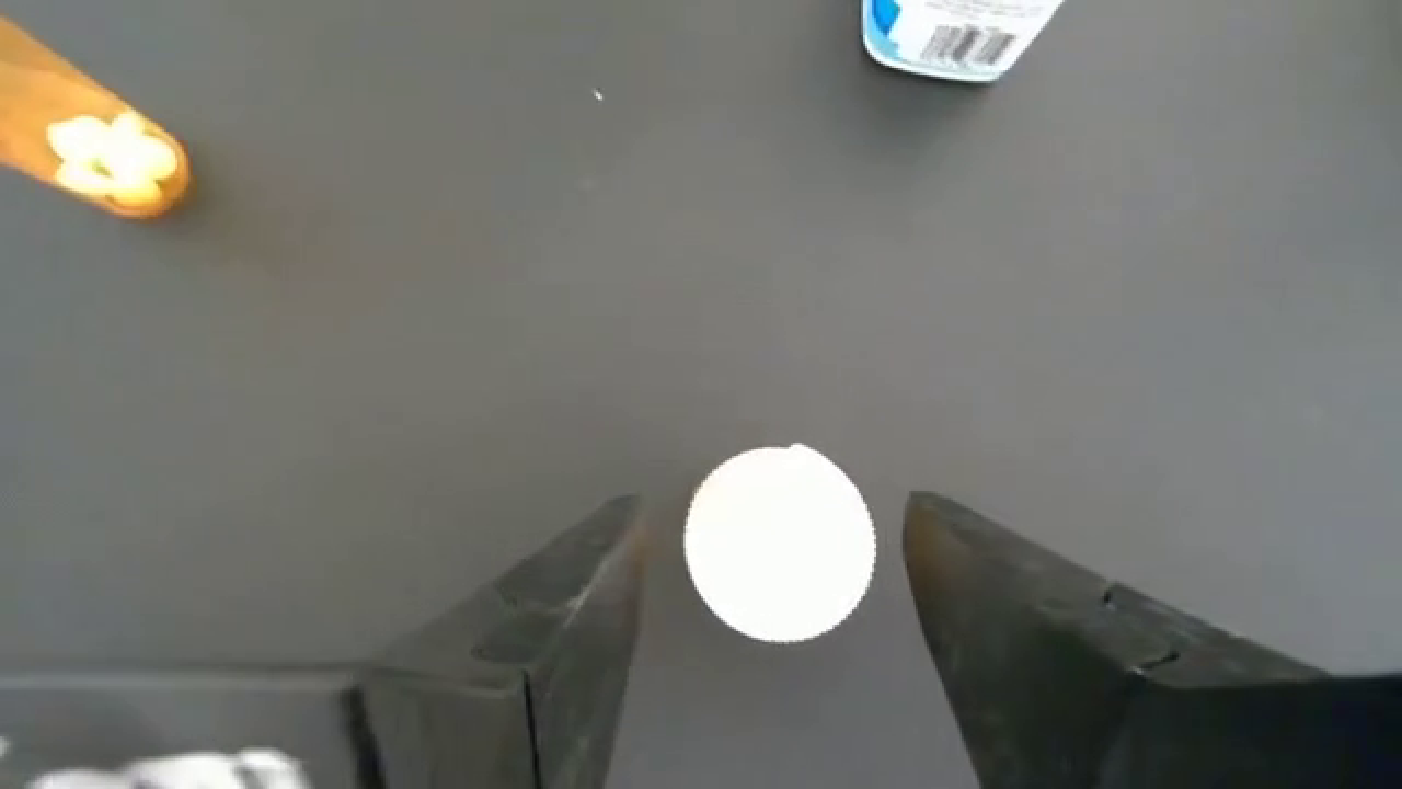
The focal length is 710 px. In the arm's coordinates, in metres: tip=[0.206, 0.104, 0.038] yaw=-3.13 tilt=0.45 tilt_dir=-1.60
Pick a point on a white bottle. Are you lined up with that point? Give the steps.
White bottle: at (951, 40)
Going straight down, the gripper lands at: (772, 518)
Gap right in the picture ≈ 0.043 m
Gap up in the picture ≈ 0.102 m
Picture right, in the arm's axes = (cos(yaw), sin(yaw)) = (cos(-3.13), sin(-3.13)) = (-1.000, -0.012)
Picture up, in the arm's axes = (-sin(yaw), cos(yaw)) = (0.012, -1.000)
Move = gap right × picture right + gap up × picture up = 0.043 × (-1.000, -0.012) + 0.102 × (0.012, -1.000) = (-0.042, -0.103) m
Target = tip + move = (0.206, 0.104) + (-0.042, -0.103) = (0.164, 0.001) m
Distance to move = √((-0.042)² + (-0.103)²) = 0.111 m
Lined up (within 0.02 m)? 0.111 ≥ 0.02, so no
